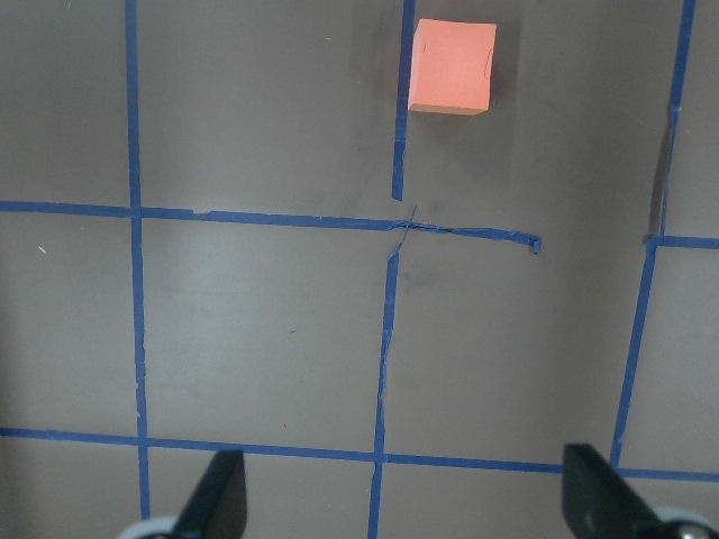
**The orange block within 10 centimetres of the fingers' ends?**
No.

